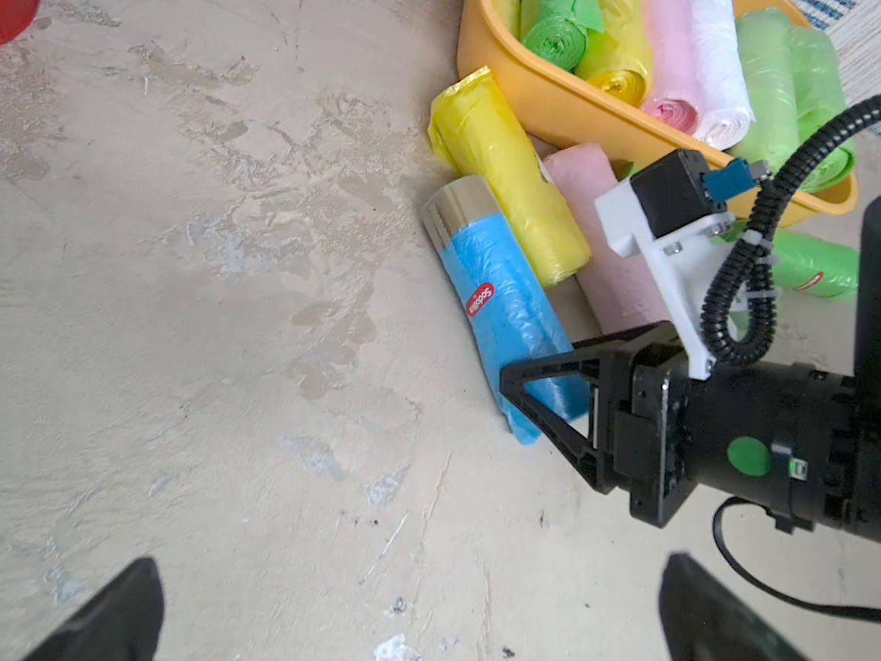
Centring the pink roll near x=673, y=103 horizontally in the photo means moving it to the left.
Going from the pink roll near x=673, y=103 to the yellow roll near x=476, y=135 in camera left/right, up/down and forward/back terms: 13 centimetres left, 2 centimetres down and 1 centimetre back.
